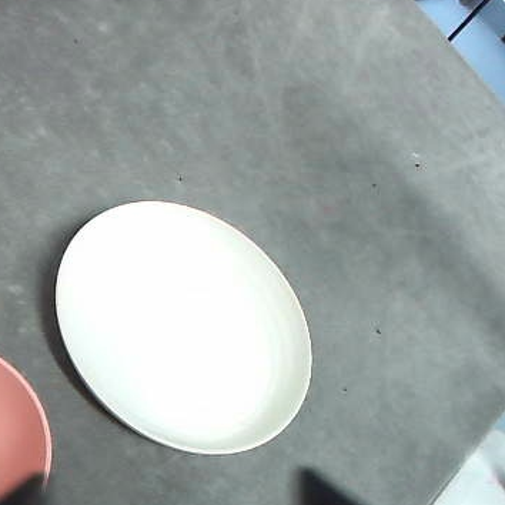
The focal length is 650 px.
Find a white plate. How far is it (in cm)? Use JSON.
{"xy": [184, 324], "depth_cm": 47.8}
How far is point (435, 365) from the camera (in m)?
0.587
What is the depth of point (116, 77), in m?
0.578
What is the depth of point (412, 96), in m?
0.801
